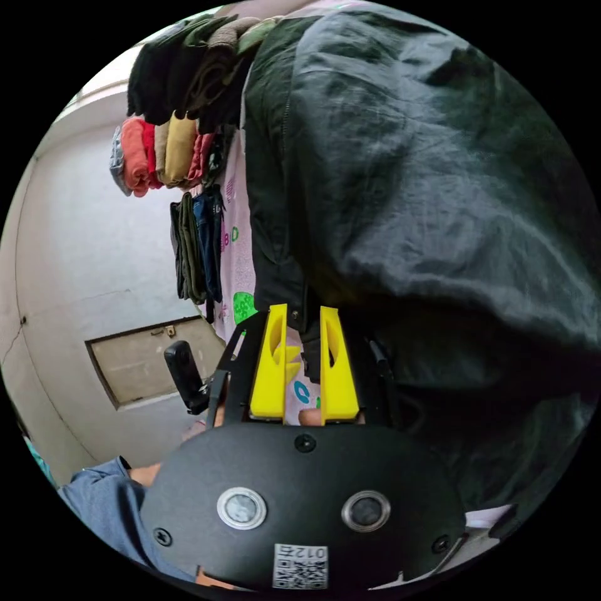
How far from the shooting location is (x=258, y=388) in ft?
0.218

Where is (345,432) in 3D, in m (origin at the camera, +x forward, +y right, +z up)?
(0.046, 0.014, -0.040)

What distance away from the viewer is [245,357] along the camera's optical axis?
3.10 inches

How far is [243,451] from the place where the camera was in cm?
4.0

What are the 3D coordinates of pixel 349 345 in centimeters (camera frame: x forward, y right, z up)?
(8.7, 2.5, -2.1)

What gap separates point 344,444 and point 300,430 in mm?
14

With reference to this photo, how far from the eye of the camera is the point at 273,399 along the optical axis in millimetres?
63

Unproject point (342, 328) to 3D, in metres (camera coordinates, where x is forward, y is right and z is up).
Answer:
(0.097, 0.023, -0.013)

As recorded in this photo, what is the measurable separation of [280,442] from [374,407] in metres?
0.039

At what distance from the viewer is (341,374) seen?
0.241ft

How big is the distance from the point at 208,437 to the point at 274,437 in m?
0.022

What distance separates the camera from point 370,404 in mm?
61

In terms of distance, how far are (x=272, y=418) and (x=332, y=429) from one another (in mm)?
24

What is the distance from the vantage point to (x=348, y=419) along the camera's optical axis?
0.192ft

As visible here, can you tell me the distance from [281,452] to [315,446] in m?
0.010

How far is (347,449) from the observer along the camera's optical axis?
0.135ft

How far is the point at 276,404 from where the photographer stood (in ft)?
0.200
